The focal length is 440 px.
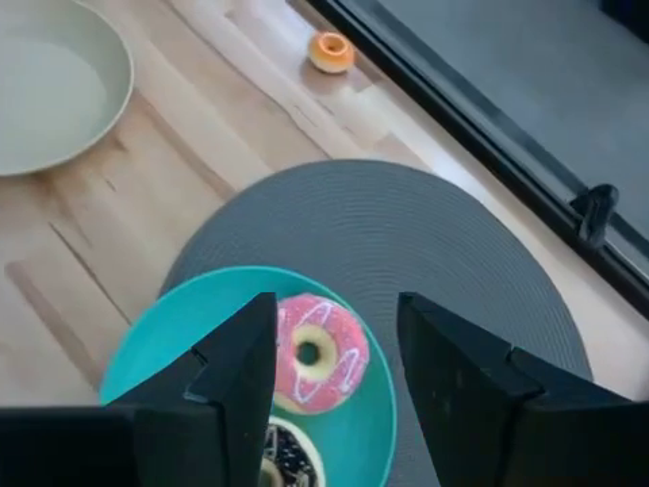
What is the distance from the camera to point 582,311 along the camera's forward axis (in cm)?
42.2

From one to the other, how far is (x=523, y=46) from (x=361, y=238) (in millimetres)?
2260

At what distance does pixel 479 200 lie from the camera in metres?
0.445

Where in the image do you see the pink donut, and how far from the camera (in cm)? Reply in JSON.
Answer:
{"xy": [317, 353], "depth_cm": 31.0}

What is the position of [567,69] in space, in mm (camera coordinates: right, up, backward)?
(1196, 858, -2215)

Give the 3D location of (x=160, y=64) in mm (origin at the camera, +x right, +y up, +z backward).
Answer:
(-160, 175, -422)

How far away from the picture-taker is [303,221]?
388 mm

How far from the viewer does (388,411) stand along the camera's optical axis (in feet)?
1.017

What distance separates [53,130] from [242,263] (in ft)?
0.649

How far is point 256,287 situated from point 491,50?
2202mm

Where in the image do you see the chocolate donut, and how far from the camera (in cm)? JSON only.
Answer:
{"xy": [287, 457], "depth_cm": 27.3}

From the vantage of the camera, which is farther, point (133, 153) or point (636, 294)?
point (636, 294)

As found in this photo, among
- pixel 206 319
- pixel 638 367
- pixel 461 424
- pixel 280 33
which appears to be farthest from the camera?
pixel 280 33

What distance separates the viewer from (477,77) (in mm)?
2031

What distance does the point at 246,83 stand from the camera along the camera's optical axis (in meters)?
0.437

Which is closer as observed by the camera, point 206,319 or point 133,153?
point 206,319

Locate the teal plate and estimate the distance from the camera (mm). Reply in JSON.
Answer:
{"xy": [175, 322], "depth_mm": 316}

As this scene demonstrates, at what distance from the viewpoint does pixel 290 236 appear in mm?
380

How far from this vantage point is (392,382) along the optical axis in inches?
13.75

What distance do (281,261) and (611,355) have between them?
31.3 centimetres
